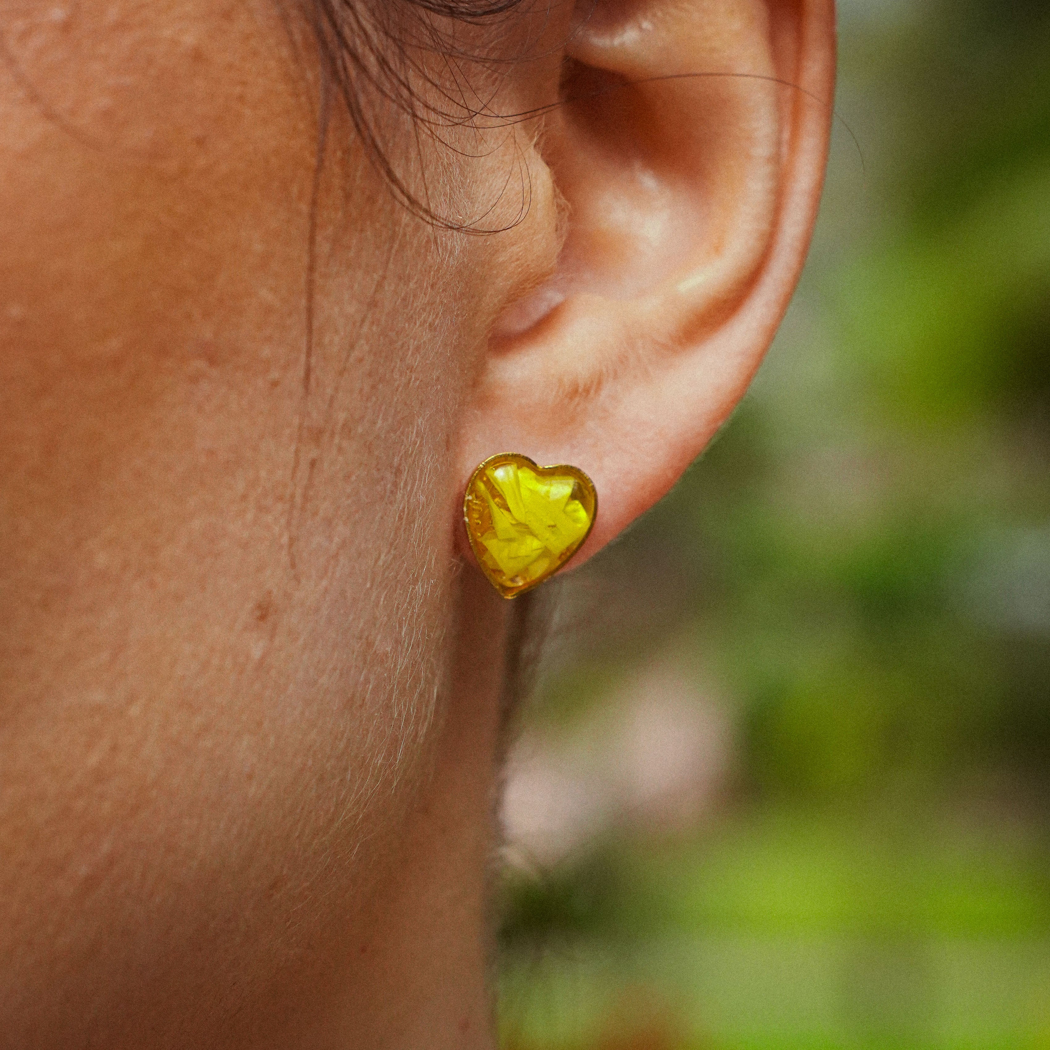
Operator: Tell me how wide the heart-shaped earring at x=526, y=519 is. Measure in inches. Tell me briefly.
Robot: Probably around 0.5 inches.
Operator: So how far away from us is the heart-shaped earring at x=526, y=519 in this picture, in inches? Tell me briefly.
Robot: Maybe 6.3 inches.
